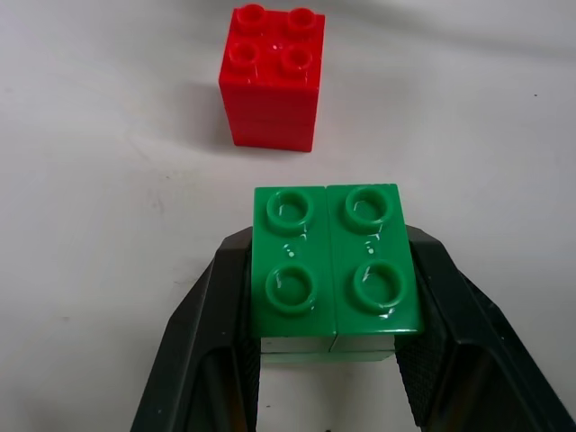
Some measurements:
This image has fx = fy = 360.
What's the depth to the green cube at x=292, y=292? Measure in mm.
71 mm.
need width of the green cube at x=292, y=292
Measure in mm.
16 mm or so.
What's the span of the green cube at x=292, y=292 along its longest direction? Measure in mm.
That's around 36 mm.
